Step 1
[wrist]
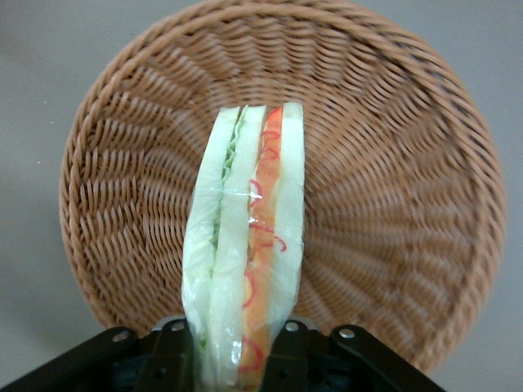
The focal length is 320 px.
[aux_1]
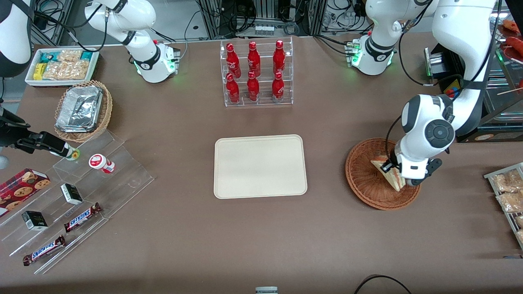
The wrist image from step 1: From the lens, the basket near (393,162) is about 0.229 m away.
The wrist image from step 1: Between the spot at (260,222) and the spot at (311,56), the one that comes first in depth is the spot at (260,222).
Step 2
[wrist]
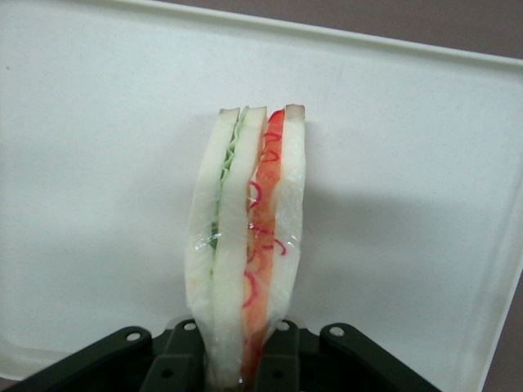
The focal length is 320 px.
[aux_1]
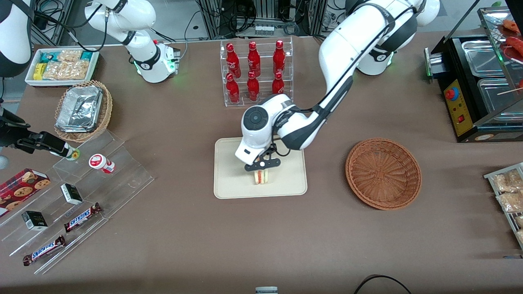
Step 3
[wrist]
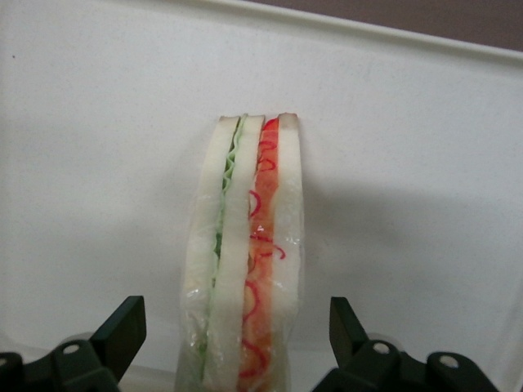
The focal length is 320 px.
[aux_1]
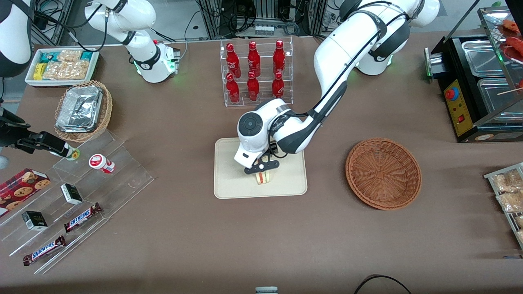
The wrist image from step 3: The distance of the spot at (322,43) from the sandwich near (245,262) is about 0.132 m.
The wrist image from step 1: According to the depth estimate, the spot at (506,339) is 0.261 m from the camera.
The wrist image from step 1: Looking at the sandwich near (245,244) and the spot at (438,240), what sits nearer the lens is the sandwich near (245,244).
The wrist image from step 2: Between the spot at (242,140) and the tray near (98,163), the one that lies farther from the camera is the tray near (98,163).
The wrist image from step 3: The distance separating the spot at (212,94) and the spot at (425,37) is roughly 0.125 m.
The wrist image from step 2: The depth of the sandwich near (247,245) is 0.129 m.
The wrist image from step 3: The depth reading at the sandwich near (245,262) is 0.128 m.
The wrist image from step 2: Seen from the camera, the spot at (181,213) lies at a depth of 0.219 m.
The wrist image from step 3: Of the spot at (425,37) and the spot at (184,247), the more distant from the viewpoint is the spot at (184,247).
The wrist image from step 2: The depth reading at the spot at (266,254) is 0.127 m.
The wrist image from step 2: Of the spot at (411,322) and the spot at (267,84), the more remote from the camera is the spot at (411,322).
